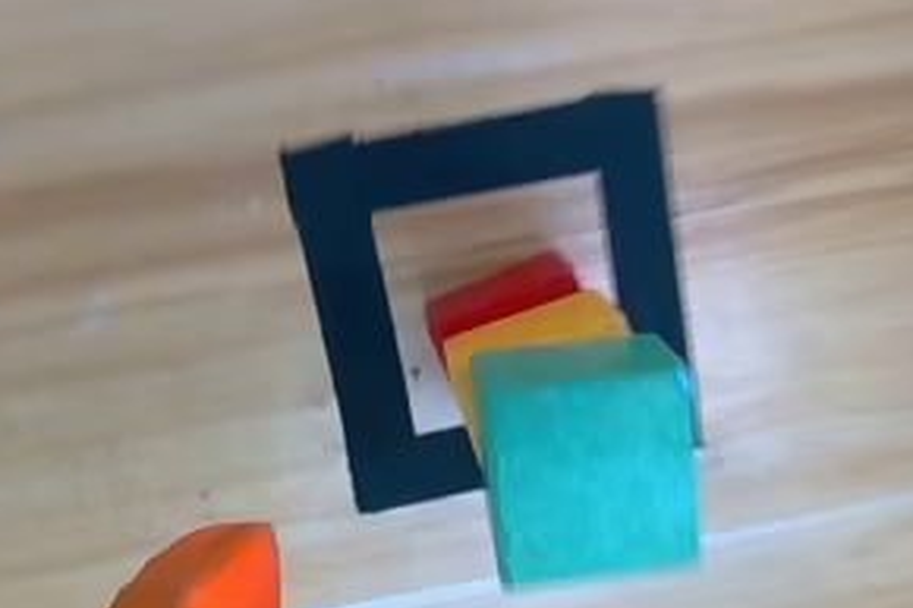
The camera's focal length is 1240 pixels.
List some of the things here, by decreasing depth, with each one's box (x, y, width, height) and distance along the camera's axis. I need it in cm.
- red cube: [425, 252, 154, 110]; 32.7 cm
- yellow cube: [444, 290, 186, 164]; 29.6 cm
- green cube: [472, 334, 227, 252]; 23.6 cm

